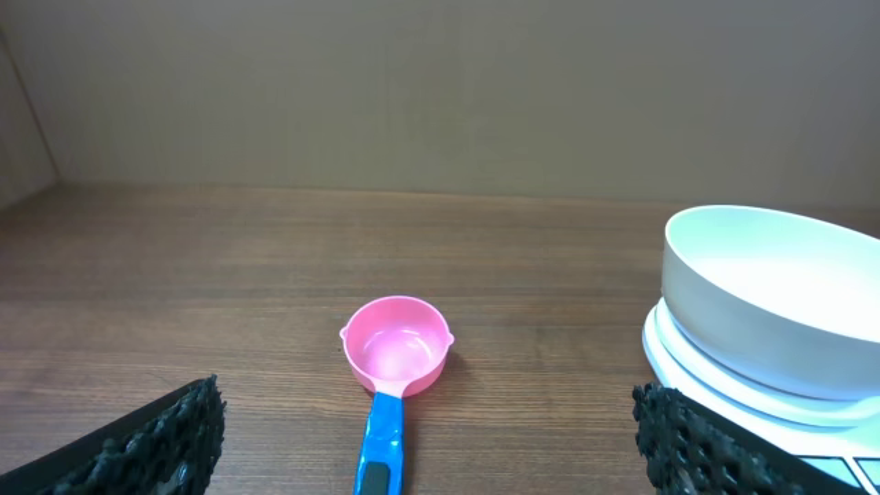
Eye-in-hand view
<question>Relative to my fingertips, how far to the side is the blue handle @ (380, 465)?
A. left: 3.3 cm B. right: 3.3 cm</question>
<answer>A. left: 3.3 cm</answer>
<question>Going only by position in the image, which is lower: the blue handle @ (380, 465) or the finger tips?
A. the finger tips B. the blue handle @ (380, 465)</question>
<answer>B. the blue handle @ (380, 465)</answer>
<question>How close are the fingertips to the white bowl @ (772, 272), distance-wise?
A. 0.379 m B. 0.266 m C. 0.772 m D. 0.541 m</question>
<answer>A. 0.379 m</answer>
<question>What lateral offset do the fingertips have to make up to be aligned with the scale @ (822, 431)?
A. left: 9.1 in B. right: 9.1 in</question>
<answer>B. right: 9.1 in</answer>
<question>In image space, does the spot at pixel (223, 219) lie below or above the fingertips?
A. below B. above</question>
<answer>B. above</answer>
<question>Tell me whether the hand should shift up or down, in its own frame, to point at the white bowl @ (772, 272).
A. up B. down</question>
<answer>B. down</answer>
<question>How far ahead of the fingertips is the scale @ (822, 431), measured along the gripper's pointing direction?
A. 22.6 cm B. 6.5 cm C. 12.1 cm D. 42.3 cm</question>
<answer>C. 12.1 cm</answer>
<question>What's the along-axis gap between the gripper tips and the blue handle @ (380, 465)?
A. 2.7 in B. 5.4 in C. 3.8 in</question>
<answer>C. 3.8 in</answer>
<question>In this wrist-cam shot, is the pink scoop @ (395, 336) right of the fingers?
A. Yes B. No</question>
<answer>B. No</answer>
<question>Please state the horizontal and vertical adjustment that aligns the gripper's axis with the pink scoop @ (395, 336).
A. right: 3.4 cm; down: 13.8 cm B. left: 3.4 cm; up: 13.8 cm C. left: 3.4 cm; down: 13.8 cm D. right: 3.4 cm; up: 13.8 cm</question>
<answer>C. left: 3.4 cm; down: 13.8 cm</answer>
